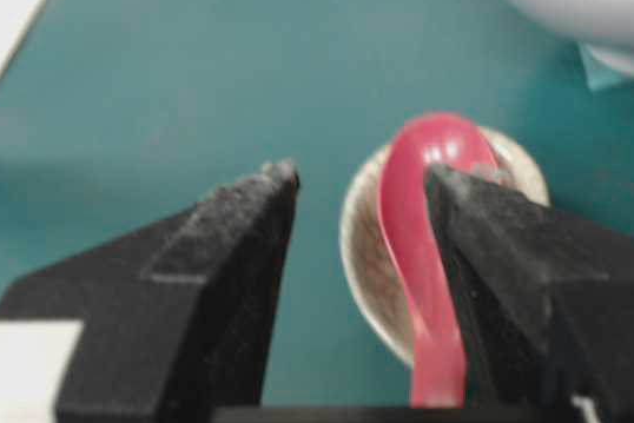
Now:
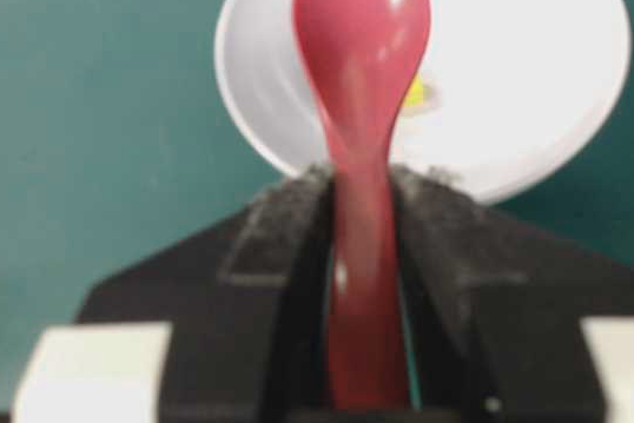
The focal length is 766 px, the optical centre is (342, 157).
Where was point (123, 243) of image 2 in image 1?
[355, 155]
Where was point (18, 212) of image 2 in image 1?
[252, 138]
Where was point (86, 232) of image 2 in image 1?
[318, 149]
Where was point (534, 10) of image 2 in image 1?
out of view
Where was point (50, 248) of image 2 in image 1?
[281, 162]
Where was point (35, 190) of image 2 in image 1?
[270, 120]
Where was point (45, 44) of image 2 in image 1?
[285, 20]
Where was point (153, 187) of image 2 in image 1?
[386, 111]
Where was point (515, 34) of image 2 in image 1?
out of view
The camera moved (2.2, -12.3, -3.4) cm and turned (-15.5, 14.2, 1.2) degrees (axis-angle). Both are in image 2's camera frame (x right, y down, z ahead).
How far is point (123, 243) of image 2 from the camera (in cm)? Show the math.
Same point in image 1: (355, 155)
Lens distortion: small
With the camera's turn undone = (355, 155) rotated by (15.5, -14.2, -1.2) degrees = (155, -60)
Disparity in y = -60 - 243 = -303 px
Pixels from centre = -60 - 157 = -217 px
Depth = (focal length * move down - pixels from centre * move ahead) / disparity = (766 * (-12.3) - (-217) * (-3.4)) / (-303) = (-9421.8 - 737.8) / (-303) = -10159.6 / (-303) = 33.5 cm
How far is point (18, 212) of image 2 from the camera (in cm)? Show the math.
Same point in image 1: (252, 138)
Lens distortion: small
With the camera's turn undone = (252, 138) rotated by (15.5, -14.2, -1.2) degrees = (36, -81)
Disparity in y = -81 - 212 = -293 px
Pixels from centre = -81 - 157 = -238 px
Depth = (focal length * move down - pixels from centre * move ahead) / disparity = (766 * (-12.3) - (-238) * (-3.4)) / (-293) = (-9421.8 - 809.2) / (-293) = -10231 / (-293) = 34.9 cm
